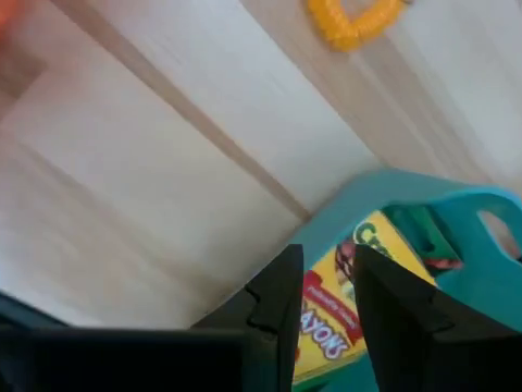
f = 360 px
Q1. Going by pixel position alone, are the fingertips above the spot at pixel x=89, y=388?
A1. yes

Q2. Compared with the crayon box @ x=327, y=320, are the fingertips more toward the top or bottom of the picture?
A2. top

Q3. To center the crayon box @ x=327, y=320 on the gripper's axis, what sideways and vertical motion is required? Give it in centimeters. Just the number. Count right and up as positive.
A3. (0.4, -5.6)

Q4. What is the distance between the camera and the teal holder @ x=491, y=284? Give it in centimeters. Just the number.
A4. 15.7

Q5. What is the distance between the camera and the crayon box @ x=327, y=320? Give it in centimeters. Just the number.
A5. 16.5

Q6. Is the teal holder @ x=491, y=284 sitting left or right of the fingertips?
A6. right

